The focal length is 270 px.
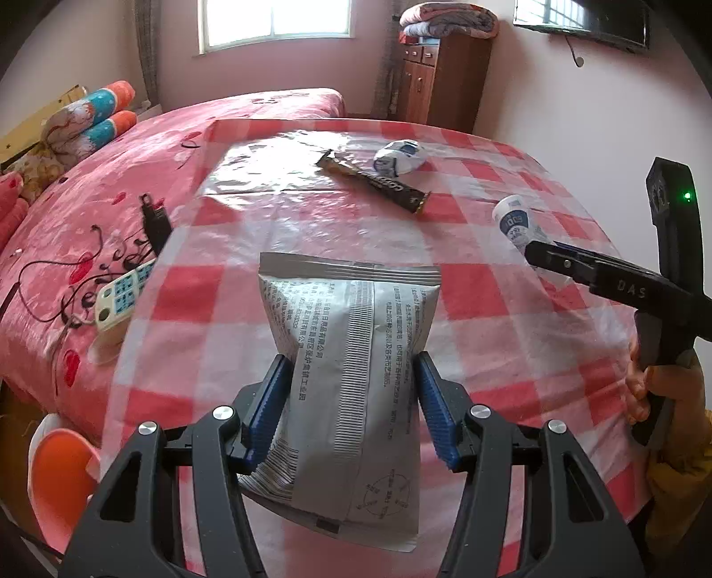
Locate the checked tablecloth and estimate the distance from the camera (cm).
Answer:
(481, 294), 20.3 cm

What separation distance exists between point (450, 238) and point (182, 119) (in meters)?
1.439

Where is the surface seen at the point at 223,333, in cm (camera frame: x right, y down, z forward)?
(-8.7, 2.9, 17.0)

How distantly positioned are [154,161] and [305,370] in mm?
885

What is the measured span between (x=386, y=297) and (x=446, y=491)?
0.115m

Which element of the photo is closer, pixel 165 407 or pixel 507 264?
pixel 165 407

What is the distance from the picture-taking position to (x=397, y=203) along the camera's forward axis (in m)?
0.270

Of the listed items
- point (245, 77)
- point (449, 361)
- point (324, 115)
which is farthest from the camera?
point (245, 77)

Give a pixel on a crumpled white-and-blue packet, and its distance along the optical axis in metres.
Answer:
(401, 156), 0.298 metres

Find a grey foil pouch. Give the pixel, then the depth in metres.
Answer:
[352,356], 0.104 metres

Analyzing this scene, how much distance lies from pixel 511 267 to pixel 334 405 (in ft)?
0.703

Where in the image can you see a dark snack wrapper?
(378, 182)

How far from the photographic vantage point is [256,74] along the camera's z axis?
5.872 feet

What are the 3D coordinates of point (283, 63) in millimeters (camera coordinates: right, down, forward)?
(-606, -2013, 1744)

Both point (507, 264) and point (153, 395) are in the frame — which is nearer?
point (153, 395)

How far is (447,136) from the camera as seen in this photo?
413 mm

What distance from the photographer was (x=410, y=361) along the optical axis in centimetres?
10.8

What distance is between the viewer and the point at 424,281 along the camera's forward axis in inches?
5.41

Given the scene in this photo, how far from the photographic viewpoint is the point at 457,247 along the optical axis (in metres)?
0.236

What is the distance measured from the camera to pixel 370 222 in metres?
0.250

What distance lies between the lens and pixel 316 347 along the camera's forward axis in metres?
0.104
